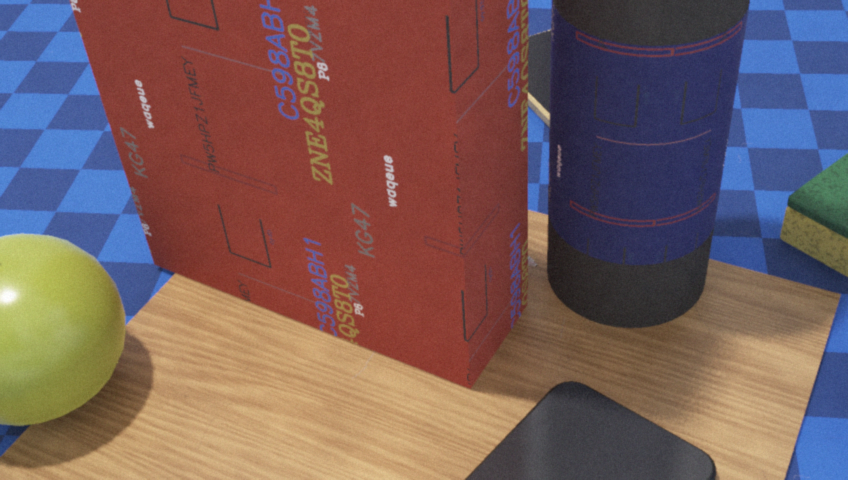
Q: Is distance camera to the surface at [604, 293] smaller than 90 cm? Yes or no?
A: yes
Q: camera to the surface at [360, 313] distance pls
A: approx. 47.1 cm
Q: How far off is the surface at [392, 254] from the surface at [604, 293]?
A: approx. 10.5 cm
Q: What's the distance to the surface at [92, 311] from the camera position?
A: approx. 43.6 cm
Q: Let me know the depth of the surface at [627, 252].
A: approx. 45.5 cm
